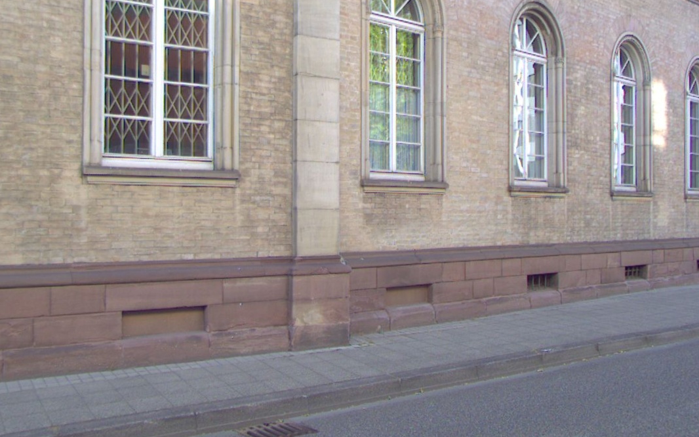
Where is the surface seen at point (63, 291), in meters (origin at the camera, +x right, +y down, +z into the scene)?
(-2.56, 0.63, 5.62)

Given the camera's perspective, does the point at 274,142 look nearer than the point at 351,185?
Yes

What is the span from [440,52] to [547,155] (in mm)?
2995

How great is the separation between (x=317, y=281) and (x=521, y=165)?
499cm

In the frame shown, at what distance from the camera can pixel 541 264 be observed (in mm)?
10395

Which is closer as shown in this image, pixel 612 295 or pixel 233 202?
pixel 233 202

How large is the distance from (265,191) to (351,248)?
149 cm

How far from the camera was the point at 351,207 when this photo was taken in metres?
7.82

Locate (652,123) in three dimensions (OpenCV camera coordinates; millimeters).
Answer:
(5883, -1798, 13068)

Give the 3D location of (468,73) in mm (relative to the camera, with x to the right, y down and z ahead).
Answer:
(1675, -1974, 9283)

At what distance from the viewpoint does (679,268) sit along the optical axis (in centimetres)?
1368

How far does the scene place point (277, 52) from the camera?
680 cm

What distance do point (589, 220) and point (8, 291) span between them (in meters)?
9.38

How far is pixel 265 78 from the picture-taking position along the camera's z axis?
22.1ft

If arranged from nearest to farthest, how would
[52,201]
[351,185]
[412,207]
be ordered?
[52,201], [351,185], [412,207]

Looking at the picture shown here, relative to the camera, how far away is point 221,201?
651 centimetres

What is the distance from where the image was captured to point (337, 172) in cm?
768

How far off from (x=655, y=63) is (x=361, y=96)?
7.93m

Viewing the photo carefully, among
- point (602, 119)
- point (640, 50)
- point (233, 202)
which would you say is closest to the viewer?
point (233, 202)

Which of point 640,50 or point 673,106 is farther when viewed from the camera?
point 673,106

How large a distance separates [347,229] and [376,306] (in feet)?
3.20

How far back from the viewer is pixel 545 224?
34.9 ft

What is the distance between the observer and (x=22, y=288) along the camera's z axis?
17.7 feet
